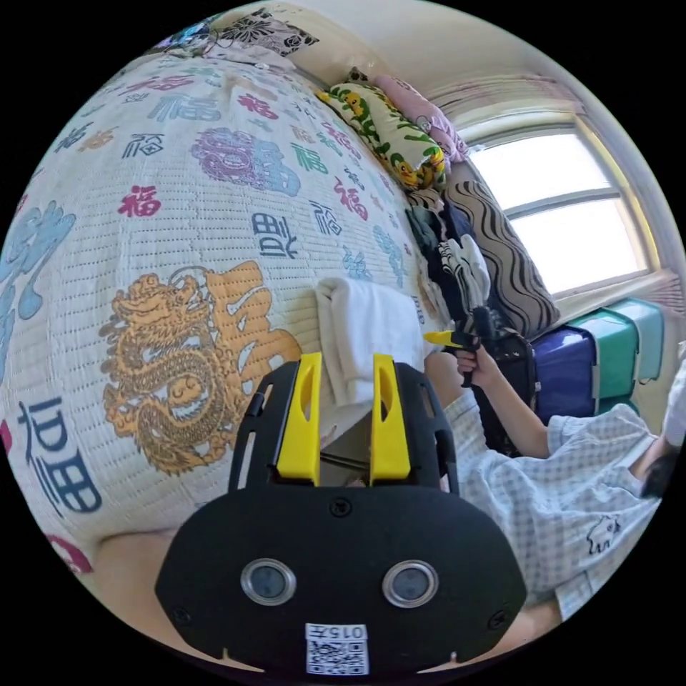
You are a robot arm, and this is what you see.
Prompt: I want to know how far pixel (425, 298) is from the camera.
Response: Around 64.4 cm.

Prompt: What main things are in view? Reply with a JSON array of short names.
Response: ["bed with patterned cover", "folded white cloth", "pillows", "window", "storage bins", "pile of clothes", "person in checked clothing", "black and yellow grippers"]

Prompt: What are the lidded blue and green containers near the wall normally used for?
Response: They are normally used for storing household items such as clothes.

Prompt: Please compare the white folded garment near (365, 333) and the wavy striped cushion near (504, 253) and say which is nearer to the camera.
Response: The white folded garment is closest.

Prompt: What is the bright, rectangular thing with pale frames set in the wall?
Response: It is a window with daylight coming through it.

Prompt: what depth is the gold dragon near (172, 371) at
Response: Roughly 12.1 cm.

